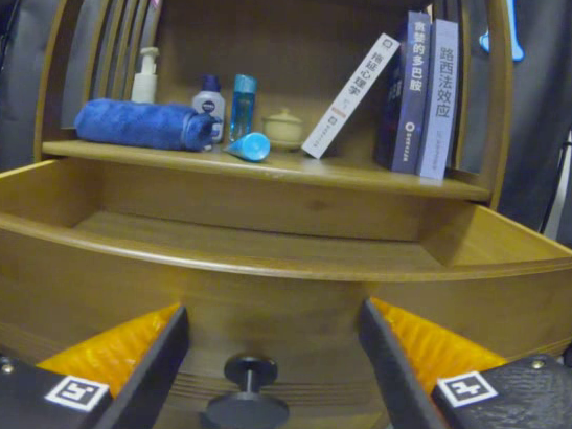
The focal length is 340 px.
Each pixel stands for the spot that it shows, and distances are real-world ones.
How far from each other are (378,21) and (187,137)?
50.2 cm

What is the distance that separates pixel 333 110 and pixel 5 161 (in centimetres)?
67.7

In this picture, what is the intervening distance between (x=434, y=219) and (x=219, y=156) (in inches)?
12.05

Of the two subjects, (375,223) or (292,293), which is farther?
(375,223)

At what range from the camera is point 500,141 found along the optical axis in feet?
1.077

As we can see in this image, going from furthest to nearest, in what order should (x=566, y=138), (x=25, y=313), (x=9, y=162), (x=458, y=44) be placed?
(x=566, y=138) > (x=9, y=162) > (x=458, y=44) > (x=25, y=313)

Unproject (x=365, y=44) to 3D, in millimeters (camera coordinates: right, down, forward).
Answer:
(162, -384, 591)

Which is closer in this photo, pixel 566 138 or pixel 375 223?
pixel 375 223

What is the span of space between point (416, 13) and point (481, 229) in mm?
348

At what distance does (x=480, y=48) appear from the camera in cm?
62.8

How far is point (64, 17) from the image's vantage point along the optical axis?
26.0cm

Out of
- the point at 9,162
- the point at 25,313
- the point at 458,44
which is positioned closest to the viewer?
the point at 25,313

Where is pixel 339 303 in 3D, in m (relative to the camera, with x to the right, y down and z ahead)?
(0.024, 0.046, 0.148)

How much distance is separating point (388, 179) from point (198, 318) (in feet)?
0.962

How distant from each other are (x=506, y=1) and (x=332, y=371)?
489 mm

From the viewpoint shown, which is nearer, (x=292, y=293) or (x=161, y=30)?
(x=292, y=293)

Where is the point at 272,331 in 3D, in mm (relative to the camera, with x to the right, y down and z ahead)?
(-6, 62, 150)

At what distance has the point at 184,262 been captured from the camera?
0.138 metres

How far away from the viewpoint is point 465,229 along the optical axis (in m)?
0.376

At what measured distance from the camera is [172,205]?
1.462 feet

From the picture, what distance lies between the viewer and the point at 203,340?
0.150 m

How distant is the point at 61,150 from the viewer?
0.307 m

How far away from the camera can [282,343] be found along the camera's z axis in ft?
0.501
